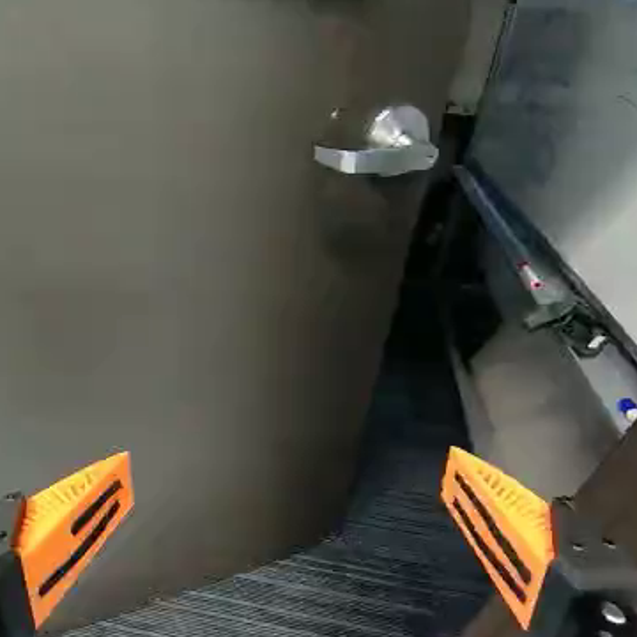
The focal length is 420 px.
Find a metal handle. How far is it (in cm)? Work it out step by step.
Pixel: (400, 147)
Edge pixels: (314, 155), (429, 134)
Span in the image = sqrt((429 - 314)**2 + (155 - 134)**2) = 117 px
True span ~ 13.8 cm
Distance = focal length * true span / span in the image = 420 * 13.8 / 117 = 49.5 cm
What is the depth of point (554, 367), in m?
1.23
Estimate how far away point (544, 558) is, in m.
0.12
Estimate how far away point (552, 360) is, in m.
1.25
